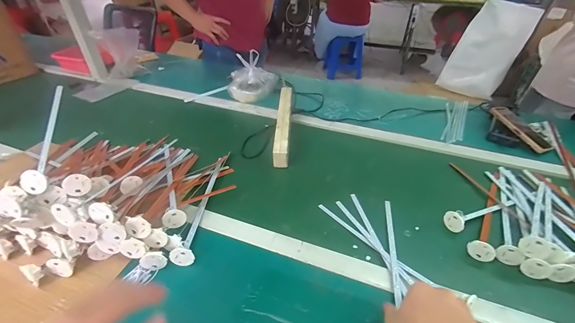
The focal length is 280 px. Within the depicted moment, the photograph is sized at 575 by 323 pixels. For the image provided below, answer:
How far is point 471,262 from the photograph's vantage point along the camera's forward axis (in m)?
0.49

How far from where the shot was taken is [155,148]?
680mm

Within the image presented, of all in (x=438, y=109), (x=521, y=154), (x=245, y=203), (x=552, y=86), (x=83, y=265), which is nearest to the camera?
(x=83, y=265)

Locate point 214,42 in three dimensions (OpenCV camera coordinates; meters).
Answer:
(-0.359, -0.586, 1.388)

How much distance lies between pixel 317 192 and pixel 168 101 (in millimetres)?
647

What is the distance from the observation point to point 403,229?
0.55 meters

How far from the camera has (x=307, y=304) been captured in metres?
0.42

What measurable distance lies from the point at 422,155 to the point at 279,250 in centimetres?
45.9

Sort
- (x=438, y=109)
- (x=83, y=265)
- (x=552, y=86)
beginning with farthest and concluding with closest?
1. (x=552, y=86)
2. (x=438, y=109)
3. (x=83, y=265)

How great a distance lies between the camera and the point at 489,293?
447 mm

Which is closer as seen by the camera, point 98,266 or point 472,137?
point 98,266

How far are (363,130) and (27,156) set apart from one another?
0.89 m

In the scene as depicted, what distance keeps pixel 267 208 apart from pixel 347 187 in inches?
7.36

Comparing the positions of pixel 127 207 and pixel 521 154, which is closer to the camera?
pixel 127 207

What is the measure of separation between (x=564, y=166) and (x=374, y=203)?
51.0 centimetres

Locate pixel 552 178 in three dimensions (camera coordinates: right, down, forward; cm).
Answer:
(63.0, 4.0, 67.0)

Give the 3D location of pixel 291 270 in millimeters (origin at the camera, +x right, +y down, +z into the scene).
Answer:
(7, 179, 462)

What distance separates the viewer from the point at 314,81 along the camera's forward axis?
43.68 inches

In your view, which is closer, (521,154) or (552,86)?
(521,154)

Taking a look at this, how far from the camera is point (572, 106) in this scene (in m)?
1.38

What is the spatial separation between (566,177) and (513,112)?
253 millimetres

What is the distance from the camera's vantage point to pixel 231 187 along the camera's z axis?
0.59 m

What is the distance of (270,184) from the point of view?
0.64 m
